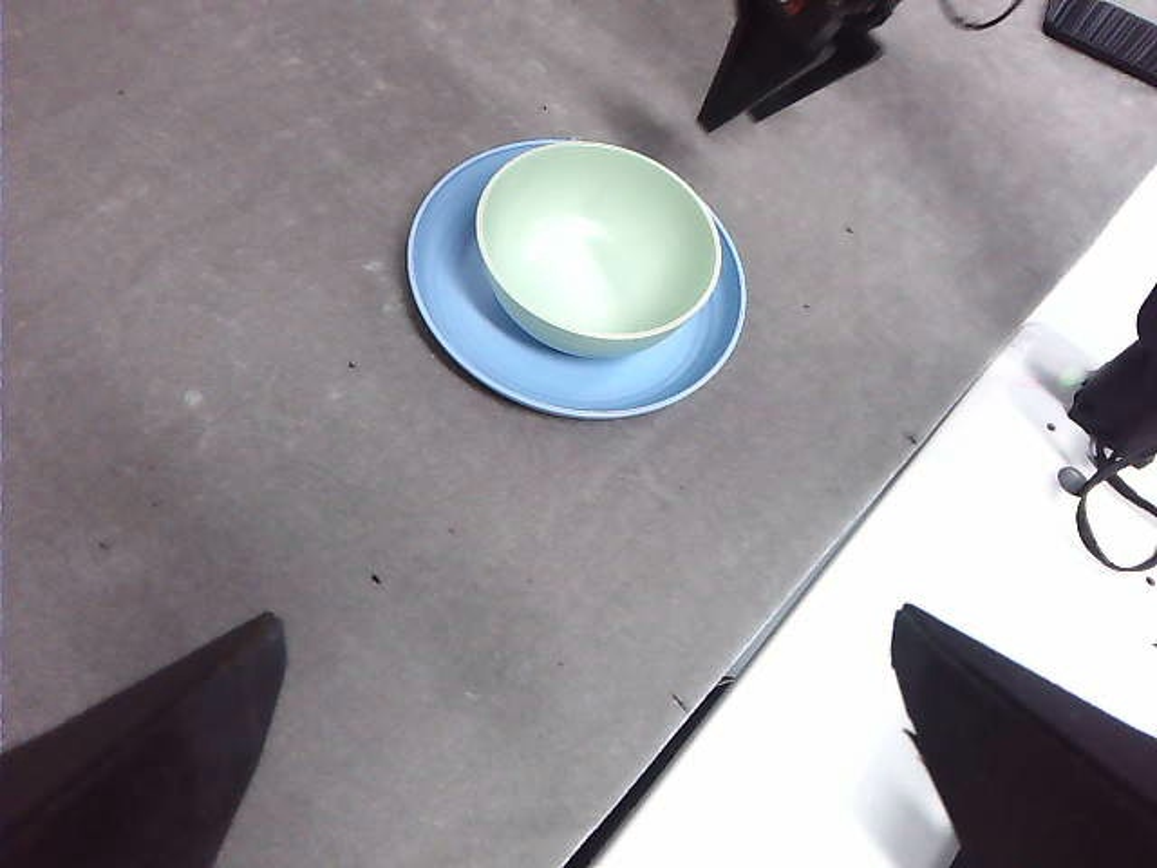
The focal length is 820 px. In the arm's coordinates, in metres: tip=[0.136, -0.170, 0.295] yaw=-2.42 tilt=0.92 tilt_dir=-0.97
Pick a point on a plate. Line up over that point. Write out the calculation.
Plate: pixel (452, 272)
Where the gripper would land: (501, 835)
Offset right in the image ≈ -0.044 m
Offset up in the image ≈ 0.289 m
Image right, in the arm's axes = (cos(yaw), sin(yaw)) = (cos(-2.42), sin(-2.42)) = (-0.751, -0.661)
Image up, in the arm's axes = (-sin(yaw), cos(yaw)) = (0.661, -0.751)
Move = offset right × image right + offset up × image up = -0.044 × (-0.751, -0.661) + 0.289 × (0.661, -0.751) = (0.224, -0.188) m
Goal = tip + move = (0.136, -0.170) + (0.224, -0.188) = (0.360, -0.358) m
Length of the move = √(0.224² + (-0.188)²) = 0.292 m
Lined up before moving (within 0.02 m)? 0.292 ≥ 0.02, so no
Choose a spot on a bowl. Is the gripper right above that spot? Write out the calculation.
Bowl: pixel (597, 245)
Where the gripper would land: (501, 835)
Offset right in the image ≈ 0.040 m
Offset up in the image ≈ 0.321 m
Image right, in the arm's axes = (cos(yaw), sin(yaw)) = (cos(-2.42), sin(-2.42)) = (-0.751, -0.661)
Image up, in the arm's axes = (-sin(yaw), cos(yaw)) = (0.661, -0.751)
Move = offset right × image right + offset up × image up = 0.040 × (-0.751, -0.661) + 0.321 × (0.661, -0.751) = (0.182, -0.268) m
Goal = tip + move = (0.136, -0.170) + (0.182, -0.268) = (0.318, -0.438) m
Length of the move = √(0.182² + (-0.268)²) = 0.324 m
Lined up (within 0.02 m)? 0.324 ≥ 0.02, so no
